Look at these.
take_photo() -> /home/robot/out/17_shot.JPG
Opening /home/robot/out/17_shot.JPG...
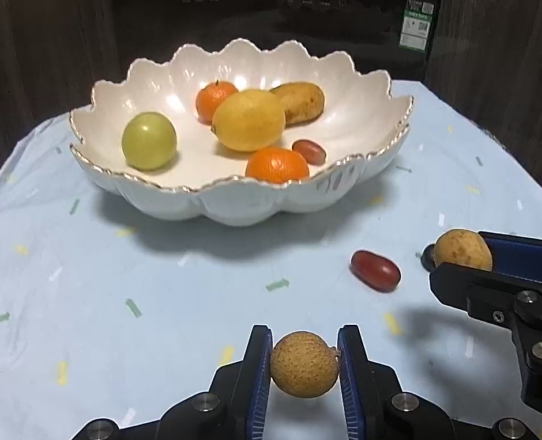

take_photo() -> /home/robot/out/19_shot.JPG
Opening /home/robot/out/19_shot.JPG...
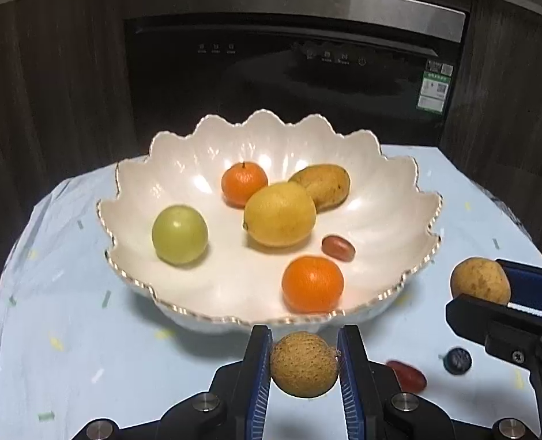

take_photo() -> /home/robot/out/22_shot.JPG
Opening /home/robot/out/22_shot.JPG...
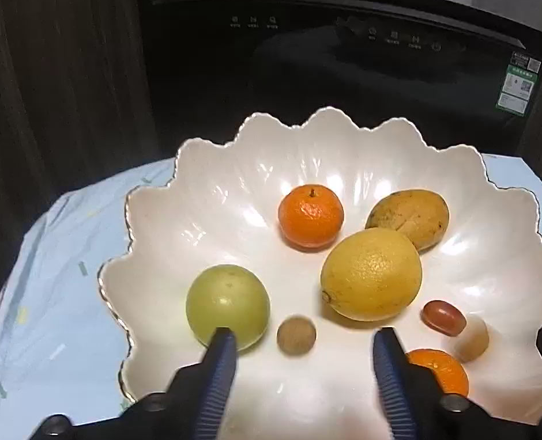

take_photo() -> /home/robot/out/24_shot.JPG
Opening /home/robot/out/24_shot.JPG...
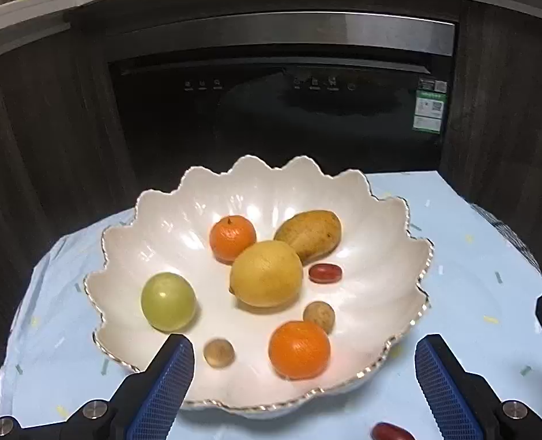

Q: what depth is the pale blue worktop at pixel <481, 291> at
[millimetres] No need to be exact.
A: about 295 millimeters
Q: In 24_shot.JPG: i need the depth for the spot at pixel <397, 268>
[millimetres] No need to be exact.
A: about 289 millimeters
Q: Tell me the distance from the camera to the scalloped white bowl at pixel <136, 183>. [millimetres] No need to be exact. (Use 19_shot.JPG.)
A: about 312 millimeters
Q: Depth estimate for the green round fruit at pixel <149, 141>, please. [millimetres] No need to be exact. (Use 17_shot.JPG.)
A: about 266 millimeters
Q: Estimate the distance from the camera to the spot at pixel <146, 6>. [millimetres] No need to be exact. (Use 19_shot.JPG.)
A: about 530 millimeters
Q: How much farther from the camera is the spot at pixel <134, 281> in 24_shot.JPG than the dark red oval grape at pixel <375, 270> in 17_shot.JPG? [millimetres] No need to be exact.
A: 99 millimeters
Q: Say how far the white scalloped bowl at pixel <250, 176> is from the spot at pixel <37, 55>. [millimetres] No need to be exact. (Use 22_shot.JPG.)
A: about 372 millimeters
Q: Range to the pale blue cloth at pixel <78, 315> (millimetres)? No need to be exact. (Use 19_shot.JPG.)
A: about 252 millimeters
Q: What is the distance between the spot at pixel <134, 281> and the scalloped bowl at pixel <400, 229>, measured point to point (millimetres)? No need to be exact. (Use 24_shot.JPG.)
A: about 246 millimeters
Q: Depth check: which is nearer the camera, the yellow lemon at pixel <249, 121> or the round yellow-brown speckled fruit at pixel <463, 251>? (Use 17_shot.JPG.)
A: the round yellow-brown speckled fruit
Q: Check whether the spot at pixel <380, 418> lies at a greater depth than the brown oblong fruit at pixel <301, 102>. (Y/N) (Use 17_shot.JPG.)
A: N
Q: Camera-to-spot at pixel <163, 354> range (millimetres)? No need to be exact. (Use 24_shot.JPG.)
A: about 99 millimeters
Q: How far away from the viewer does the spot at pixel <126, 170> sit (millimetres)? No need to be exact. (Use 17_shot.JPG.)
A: about 273 millimeters
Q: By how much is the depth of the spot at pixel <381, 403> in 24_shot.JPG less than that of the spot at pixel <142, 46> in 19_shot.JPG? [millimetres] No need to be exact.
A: 356 millimeters
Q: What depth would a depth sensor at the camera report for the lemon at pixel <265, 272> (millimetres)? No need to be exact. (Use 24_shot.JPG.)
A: about 277 millimeters
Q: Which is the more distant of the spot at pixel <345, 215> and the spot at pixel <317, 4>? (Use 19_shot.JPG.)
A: the spot at pixel <317, 4>
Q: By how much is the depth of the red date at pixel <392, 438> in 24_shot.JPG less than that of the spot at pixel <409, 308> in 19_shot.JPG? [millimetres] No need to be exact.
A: 77 millimeters
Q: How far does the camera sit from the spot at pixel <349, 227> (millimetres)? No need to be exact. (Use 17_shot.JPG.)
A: about 250 millimeters
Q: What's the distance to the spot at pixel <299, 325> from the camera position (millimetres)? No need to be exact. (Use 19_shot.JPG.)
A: about 182 millimeters
